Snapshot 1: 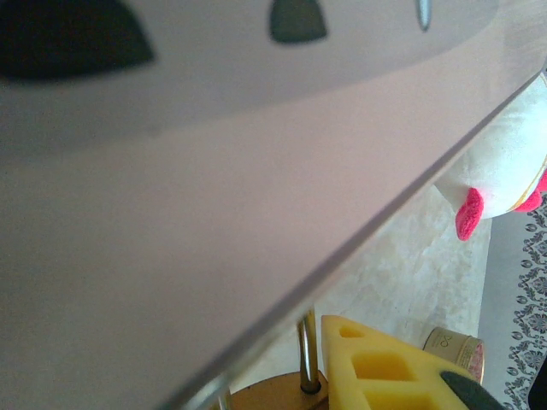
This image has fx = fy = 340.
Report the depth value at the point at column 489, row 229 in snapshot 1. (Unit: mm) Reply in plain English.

The point at column 489, row 229 in snapshot 1 has a depth from the camera of 508 mm.

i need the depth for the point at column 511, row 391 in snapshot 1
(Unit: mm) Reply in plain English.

The camera sees the point at column 511, row 391 in snapshot 1 at a depth of 545 mm.

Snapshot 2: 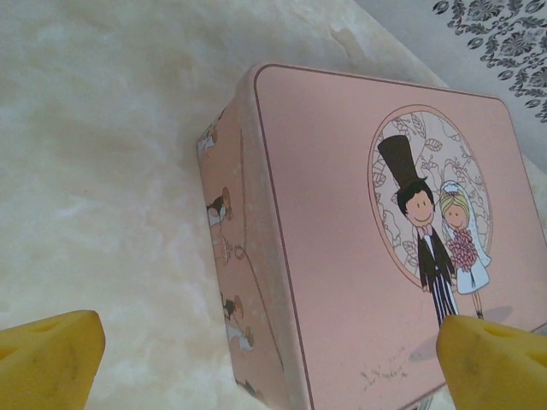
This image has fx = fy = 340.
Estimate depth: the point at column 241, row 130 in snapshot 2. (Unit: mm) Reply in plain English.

In camera coordinates, the point at column 241, row 130 in snapshot 2 has a depth of 165 mm.

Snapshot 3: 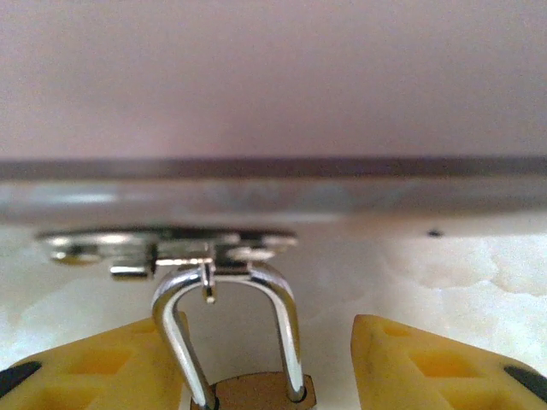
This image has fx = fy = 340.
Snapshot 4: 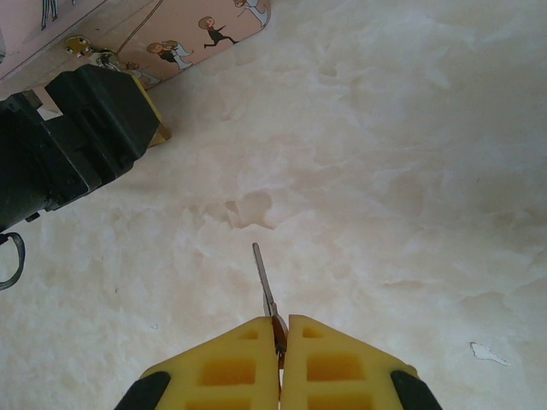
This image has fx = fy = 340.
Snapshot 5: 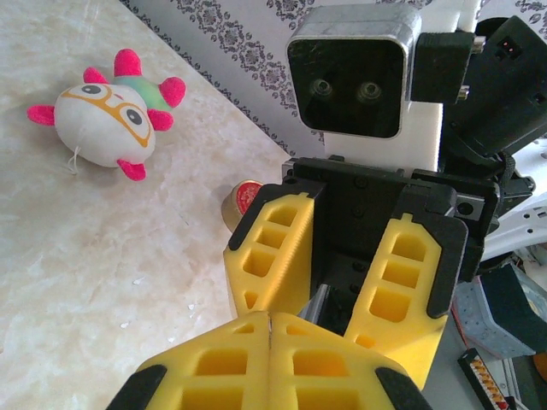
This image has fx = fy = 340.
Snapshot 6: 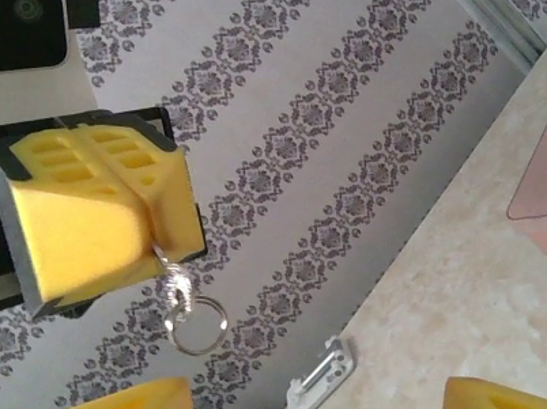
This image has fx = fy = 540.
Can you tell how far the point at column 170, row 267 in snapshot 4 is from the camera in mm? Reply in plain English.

The camera is separated from the point at column 170, row 267 in snapshot 4 by 273 mm.

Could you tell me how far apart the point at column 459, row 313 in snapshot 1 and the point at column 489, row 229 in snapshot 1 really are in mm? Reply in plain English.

Straight-line distance, the point at column 459, row 313 in snapshot 1 to the point at column 489, row 229 in snapshot 1: 162 mm.

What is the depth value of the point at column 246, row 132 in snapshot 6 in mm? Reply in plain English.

The point at column 246, row 132 in snapshot 6 appears at a camera distance of 738 mm.

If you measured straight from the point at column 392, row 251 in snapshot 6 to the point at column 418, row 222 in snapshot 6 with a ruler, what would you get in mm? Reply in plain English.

A string stretched from the point at column 392, row 251 in snapshot 6 to the point at column 418, row 222 in snapshot 6 would measure 61 mm.

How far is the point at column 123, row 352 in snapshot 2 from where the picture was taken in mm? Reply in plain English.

Judging by eye, the point at column 123, row 352 in snapshot 2 is 182 mm from the camera.

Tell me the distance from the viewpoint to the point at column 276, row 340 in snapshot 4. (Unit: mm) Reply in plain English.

Looking through the camera, the point at column 276, row 340 in snapshot 4 is about 77 mm away.

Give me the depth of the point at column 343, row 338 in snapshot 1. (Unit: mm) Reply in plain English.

The camera depth at the point at column 343, row 338 in snapshot 1 is 75 mm.

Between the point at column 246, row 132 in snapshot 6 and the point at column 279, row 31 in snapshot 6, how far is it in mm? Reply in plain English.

The real-world distance between the point at column 279, row 31 in snapshot 6 and the point at column 246, row 132 in snapshot 6 is approximately 145 mm.

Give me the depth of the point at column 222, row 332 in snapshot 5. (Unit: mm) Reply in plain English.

Along the camera's viewing axis, the point at column 222, row 332 in snapshot 5 is 78 mm out.

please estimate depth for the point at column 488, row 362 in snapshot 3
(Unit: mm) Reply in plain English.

The distance from the camera to the point at column 488, row 362 in snapshot 3 comes out to 66 mm.

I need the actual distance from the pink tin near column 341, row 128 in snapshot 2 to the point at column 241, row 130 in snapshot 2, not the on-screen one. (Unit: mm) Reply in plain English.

The estimated distance from the point at column 241, row 130 in snapshot 2 to the pink tin near column 341, row 128 in snapshot 2 is 53 mm.

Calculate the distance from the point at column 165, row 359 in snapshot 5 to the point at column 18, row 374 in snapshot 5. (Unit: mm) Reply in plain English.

The actual distance between the point at column 165, row 359 in snapshot 5 and the point at column 18, row 374 in snapshot 5 is close to 321 mm.

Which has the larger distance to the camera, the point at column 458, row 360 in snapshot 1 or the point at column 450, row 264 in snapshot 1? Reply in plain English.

Comparing the point at column 458, row 360 in snapshot 1 with the point at column 450, row 264 in snapshot 1, the object at greater depth is the point at column 450, row 264 in snapshot 1.

